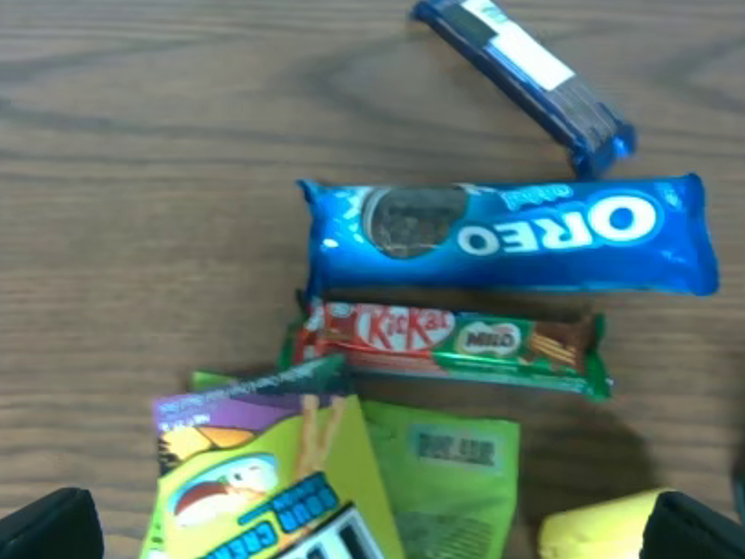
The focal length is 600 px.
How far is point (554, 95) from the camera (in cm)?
29.5
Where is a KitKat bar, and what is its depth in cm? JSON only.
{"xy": [395, 340], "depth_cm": 24.9}
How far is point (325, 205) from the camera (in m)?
0.26
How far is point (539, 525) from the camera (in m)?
0.24
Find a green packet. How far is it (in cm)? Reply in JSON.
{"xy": [448, 457], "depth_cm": 24.7}
